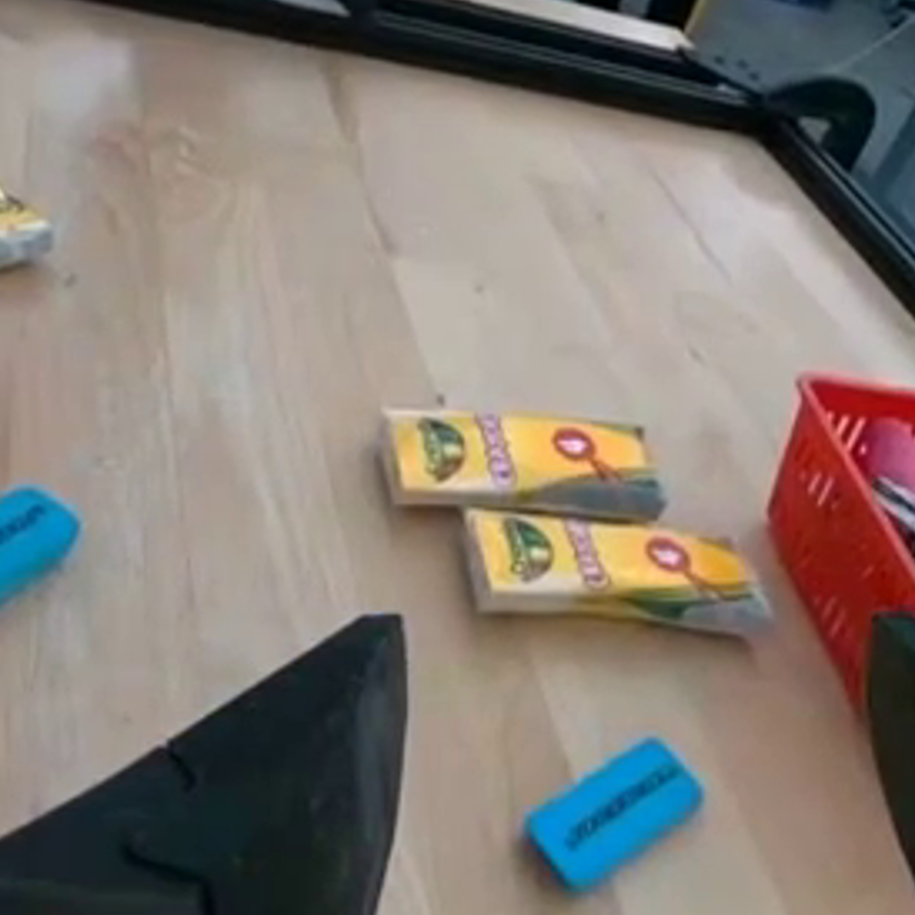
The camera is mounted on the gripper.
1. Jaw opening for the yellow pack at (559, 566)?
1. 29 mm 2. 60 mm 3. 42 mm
1.
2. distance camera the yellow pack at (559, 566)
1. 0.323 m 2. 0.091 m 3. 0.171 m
1.
